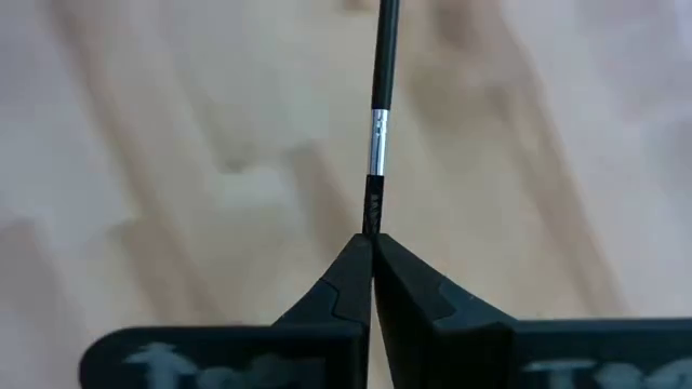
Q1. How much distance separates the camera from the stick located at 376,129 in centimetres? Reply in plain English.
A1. 10.7 centimetres, roughly.

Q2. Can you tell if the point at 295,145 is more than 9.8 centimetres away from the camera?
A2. Yes

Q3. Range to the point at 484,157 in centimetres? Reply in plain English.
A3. About 15.8 centimetres.

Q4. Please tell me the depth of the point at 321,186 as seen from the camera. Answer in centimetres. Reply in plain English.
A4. That's 15.7 centimetres.

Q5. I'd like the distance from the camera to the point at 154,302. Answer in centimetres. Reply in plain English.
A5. That's 15.6 centimetres.

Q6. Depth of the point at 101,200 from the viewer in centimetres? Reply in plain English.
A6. Maybe 15.5 centimetres.

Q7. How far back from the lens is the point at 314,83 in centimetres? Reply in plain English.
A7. About 15.6 centimetres from the camera.

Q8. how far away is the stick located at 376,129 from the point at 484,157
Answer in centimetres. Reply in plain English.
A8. I'd say 7.4 centimetres.

